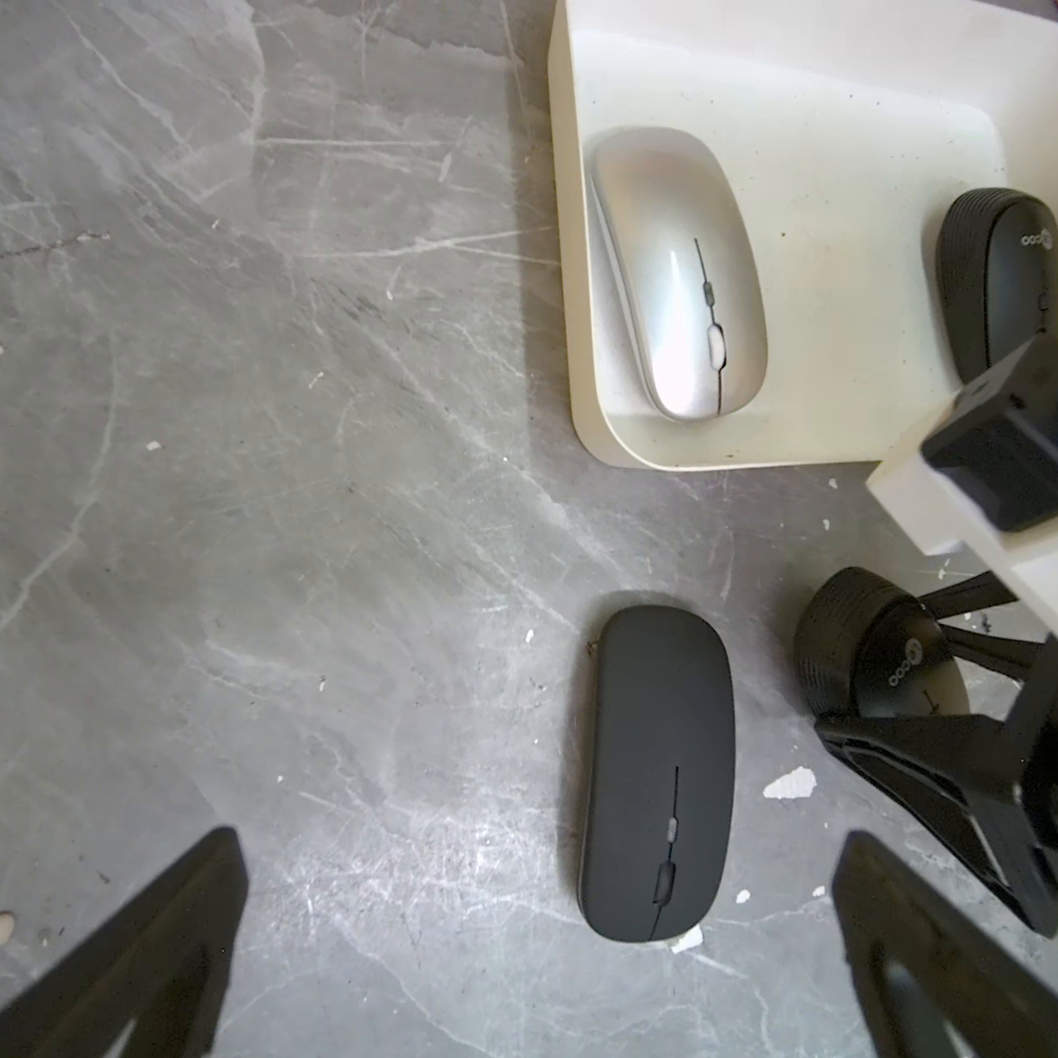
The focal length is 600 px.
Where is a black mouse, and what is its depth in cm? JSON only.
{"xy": [660, 806], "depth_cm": 20.6}
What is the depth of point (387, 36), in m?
0.224
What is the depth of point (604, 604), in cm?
23.3
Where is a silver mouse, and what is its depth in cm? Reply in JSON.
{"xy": [678, 244], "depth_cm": 22.5}
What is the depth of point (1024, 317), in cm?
27.6
